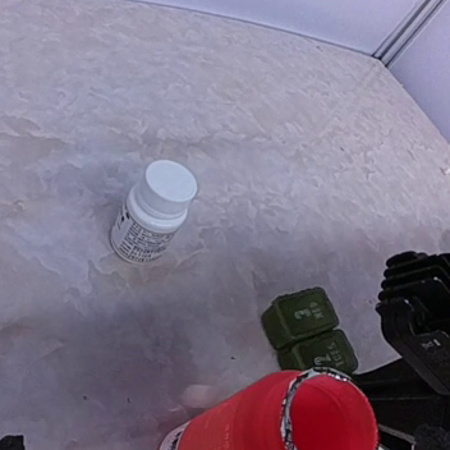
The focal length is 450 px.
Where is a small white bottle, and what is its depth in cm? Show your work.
Pixel: (156, 206)
Edge pixels: (127, 199), (180, 225)
Size in the image = sqrt((180 - 127)^2 + (225 - 199)^2) = 59 px
Physical size ≈ 3.1 cm
Distance from the camera = focal length * physical size / size in the image = 450 * 3.1 / 59 = 23.6 cm
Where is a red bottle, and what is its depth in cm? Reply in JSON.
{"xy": [287, 442], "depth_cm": 12.5}
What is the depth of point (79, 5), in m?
0.396
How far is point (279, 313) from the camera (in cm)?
26.3
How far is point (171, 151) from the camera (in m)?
0.333
